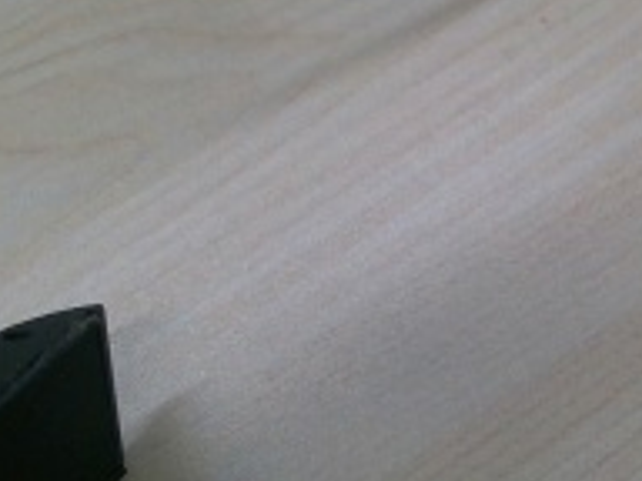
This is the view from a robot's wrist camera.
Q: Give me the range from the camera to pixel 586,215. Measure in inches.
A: I'd say 4.4 in.
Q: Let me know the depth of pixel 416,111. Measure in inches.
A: It's 5.0 in away.
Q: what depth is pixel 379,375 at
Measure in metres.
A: I'd say 0.103 m.
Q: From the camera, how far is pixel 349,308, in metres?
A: About 0.109 m.
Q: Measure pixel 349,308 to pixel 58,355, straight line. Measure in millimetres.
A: Around 44 mm, point to point.
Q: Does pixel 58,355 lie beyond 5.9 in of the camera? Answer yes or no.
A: No
